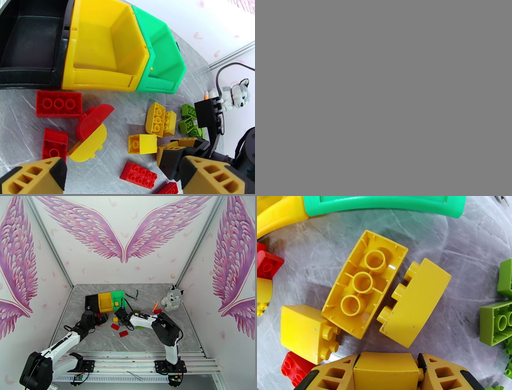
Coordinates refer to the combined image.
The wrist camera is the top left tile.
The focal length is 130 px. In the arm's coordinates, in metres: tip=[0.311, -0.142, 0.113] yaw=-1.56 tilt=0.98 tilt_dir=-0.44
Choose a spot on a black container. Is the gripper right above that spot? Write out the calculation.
Black container: at (28, 48)
Spot straight below the gripper: (91, 158)
Error right in the image ~ -0.123 m
Error up in the image ~ 0.151 m
Image right, in the arm's axes = (cos(yaw), sin(yaw)) = (cos(-1.56), sin(-1.56)) = (0.011, -1.000)
Image up, in the arm's axes = (-sin(yaw), cos(yaw)) = (1.000, 0.011)
Move = error right * image right + error up * image up = -0.123 * (0.011, -1.000) + 0.151 * (1.000, 0.011) = (0.150, 0.125) m
New position = tip + move = (0.311, -0.142) + (0.150, 0.125) = (0.461, -0.017) m
Length of the move = sqrt(0.150**2 + 0.125**2) = 0.195 m
Lined up (within 0.02 m)? 0.195 >= 0.02, so no
